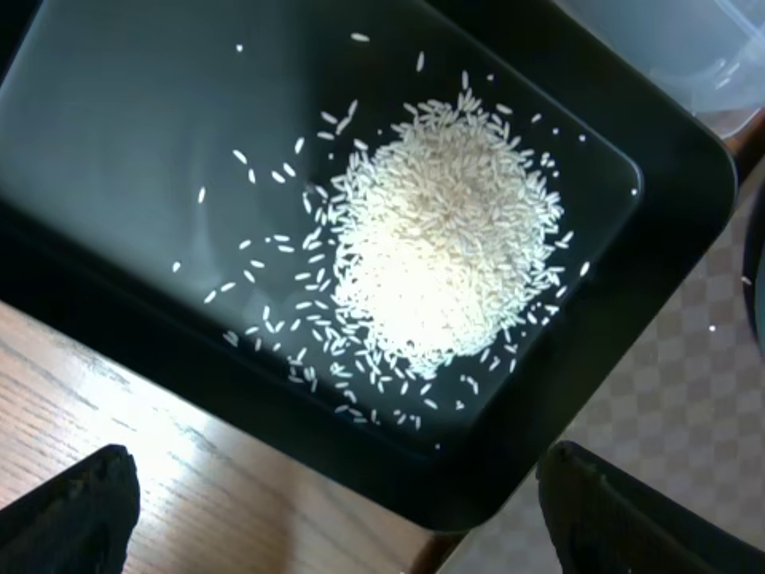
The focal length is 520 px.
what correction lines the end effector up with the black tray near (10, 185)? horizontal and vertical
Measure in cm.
left 13.2, up 1.8
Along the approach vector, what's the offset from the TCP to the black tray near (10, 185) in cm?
13.4
